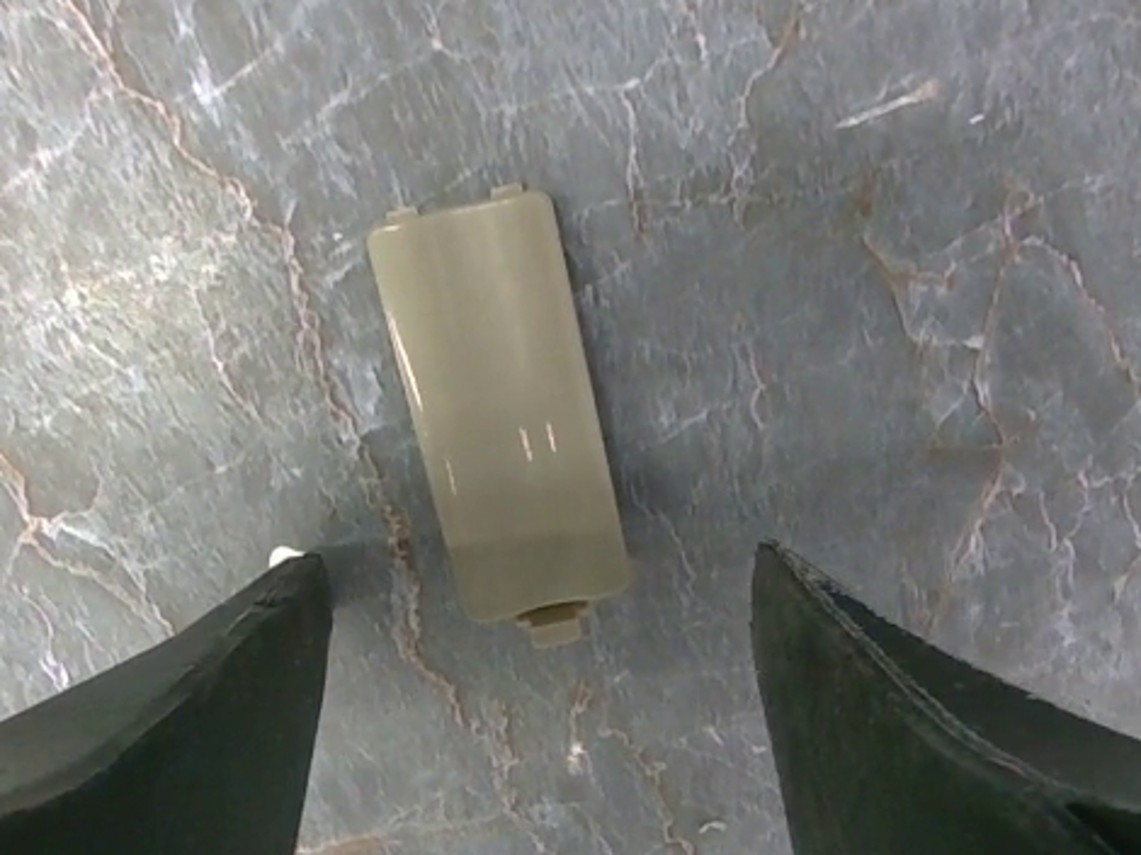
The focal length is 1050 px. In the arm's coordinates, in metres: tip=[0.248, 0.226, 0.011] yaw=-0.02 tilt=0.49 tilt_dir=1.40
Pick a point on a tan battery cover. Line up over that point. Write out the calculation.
Tan battery cover: pixel (496, 397)
Where the gripper would land: (538, 570)
Gap right in the image ~ -0.005 m
Gap up in the image ~ 0.027 m
Image right, in the arm's axes = (cos(yaw), sin(yaw)) = (cos(-0.02), sin(-0.02)) = (1.000, -0.020)
Image up, in the arm's axes = (-sin(yaw), cos(yaw)) = (0.020, 1.000)
Move = gap right * image right + gap up * image up = -0.005 * (1.000, -0.020) + 0.027 * (0.020, 1.000) = (-0.004, 0.027) m
Goal = tip + move = (0.248, 0.226) + (-0.004, 0.027) = (0.244, 0.253) m
Length of the move = sqrt((-0.004)**2 + 0.027**2) = 0.027 m
Lined up before the move (within 0.02 m)? 0.027 >= 0.02, so no
